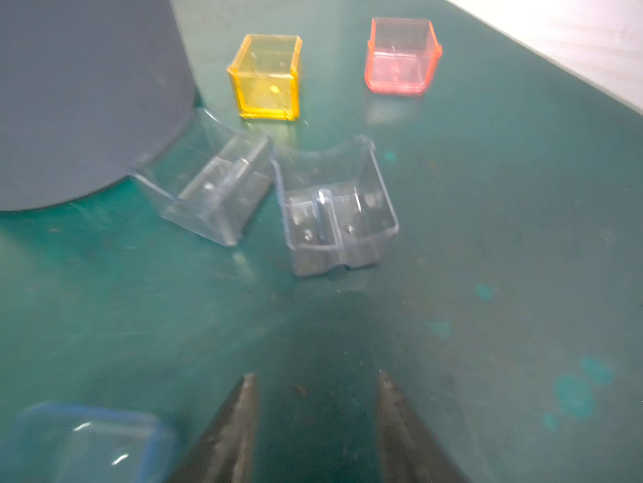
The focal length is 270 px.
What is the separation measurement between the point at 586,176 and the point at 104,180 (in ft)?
1.097

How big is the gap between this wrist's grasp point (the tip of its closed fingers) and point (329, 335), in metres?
0.043

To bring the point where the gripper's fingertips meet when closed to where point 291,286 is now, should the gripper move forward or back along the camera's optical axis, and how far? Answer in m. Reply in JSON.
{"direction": "forward", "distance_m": 0.053}

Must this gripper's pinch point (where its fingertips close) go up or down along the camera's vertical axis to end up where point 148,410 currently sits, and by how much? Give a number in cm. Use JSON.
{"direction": "down", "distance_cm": 2.0}

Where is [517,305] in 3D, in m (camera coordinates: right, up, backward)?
(0.106, -0.032, -0.151)

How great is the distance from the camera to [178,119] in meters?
0.195

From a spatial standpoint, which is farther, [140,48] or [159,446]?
[140,48]

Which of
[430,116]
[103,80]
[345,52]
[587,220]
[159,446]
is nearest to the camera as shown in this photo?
[159,446]

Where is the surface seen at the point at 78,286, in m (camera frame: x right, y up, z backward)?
(-0.130, -0.022, -0.141)

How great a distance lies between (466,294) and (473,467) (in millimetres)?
72

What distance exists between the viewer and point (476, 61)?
10.78 inches

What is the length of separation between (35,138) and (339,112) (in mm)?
192

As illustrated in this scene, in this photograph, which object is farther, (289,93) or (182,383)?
(289,93)

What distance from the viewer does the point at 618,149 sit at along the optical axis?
0.717ft

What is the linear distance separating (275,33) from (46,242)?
0.875ft

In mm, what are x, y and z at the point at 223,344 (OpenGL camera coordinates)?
(-48, -47, -133)

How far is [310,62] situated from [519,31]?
240mm

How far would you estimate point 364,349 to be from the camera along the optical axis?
0.136 metres

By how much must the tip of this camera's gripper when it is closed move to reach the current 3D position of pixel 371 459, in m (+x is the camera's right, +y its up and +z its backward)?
(0.023, -0.036, -0.019)

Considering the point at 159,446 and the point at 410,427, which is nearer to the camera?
the point at 410,427

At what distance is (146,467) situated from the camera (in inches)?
4.28

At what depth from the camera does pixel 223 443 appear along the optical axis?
0.237ft

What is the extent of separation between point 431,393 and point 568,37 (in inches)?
13.88

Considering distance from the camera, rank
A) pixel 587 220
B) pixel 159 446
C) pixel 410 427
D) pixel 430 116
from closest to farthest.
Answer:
pixel 410 427 < pixel 159 446 < pixel 587 220 < pixel 430 116

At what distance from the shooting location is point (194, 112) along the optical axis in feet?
0.699

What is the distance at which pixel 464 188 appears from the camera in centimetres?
19.0

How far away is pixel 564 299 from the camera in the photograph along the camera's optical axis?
155mm
